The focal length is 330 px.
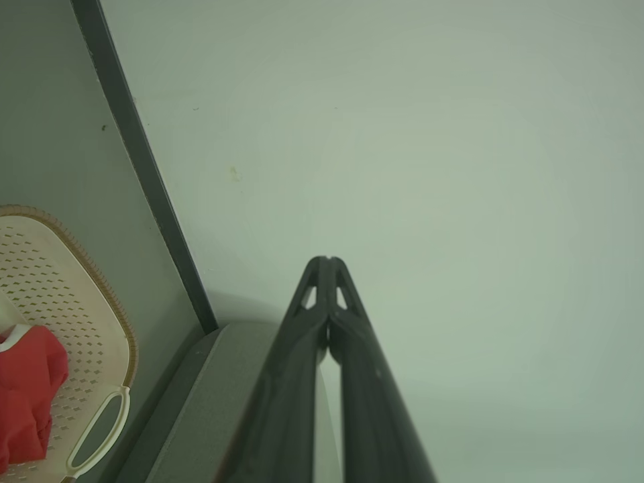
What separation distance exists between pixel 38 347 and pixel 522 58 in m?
0.77

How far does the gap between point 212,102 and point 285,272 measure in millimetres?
365

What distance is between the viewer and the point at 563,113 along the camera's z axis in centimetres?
51.8

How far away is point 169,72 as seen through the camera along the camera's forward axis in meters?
0.55

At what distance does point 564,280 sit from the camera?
0.65 metres

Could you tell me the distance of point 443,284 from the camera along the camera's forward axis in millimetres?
699

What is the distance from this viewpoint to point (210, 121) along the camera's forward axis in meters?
0.58

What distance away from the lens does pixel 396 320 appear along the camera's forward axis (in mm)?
758

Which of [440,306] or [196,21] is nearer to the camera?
[196,21]

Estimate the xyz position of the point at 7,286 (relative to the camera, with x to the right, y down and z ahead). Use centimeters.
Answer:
(-36.2, 5.1, 35.5)

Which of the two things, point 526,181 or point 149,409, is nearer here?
point 526,181

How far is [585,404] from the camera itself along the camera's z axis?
2.596 feet

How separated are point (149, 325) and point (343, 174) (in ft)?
1.80

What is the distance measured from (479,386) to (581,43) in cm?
75.2

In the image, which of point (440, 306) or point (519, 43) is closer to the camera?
point (519, 43)

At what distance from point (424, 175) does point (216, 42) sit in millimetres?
416

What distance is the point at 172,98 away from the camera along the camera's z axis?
57.0 cm

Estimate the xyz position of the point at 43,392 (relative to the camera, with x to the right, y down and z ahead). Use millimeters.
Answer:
(-335, 181, 368)

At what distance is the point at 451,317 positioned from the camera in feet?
2.41

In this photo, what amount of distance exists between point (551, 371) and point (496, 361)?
0.442 feet

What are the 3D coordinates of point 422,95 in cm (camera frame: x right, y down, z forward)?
(16.6, -24.2, 54.1)
